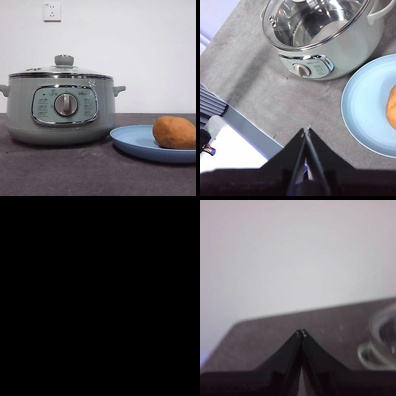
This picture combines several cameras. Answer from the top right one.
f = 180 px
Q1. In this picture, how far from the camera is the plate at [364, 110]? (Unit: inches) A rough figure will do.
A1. 15

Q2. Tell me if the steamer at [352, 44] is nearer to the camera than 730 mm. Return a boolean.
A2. True

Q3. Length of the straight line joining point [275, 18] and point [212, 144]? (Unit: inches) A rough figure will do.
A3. 16

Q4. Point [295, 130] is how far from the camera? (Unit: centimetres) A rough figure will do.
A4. 44

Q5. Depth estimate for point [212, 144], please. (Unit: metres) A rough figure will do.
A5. 0.57

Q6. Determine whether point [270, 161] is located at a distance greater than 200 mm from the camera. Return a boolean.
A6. False

